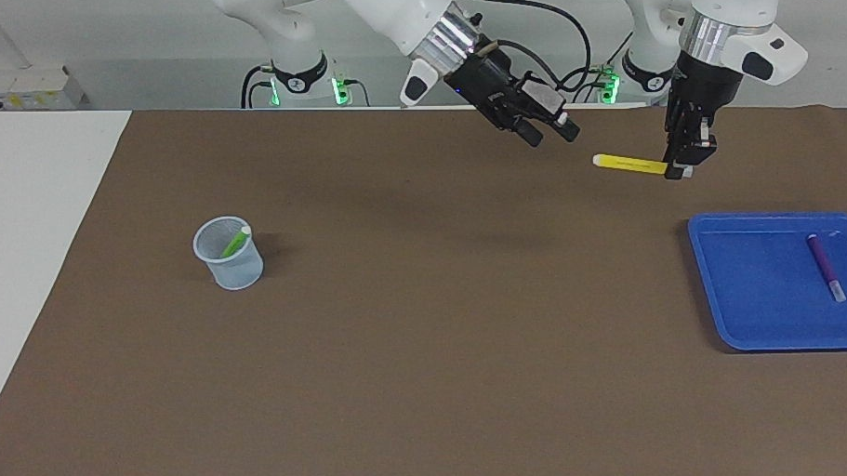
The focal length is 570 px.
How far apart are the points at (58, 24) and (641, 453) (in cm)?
200.0
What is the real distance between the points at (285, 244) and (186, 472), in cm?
39.3
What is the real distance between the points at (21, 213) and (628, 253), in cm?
112.4
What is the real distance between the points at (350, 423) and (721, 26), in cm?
72.2
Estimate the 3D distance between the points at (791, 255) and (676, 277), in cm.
22.4
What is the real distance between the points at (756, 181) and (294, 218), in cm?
90.4
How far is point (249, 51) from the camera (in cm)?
184.6
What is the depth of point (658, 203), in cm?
110.3
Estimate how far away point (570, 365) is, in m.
0.913
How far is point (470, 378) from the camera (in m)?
0.898
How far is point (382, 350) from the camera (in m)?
0.922
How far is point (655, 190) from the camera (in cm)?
112.0
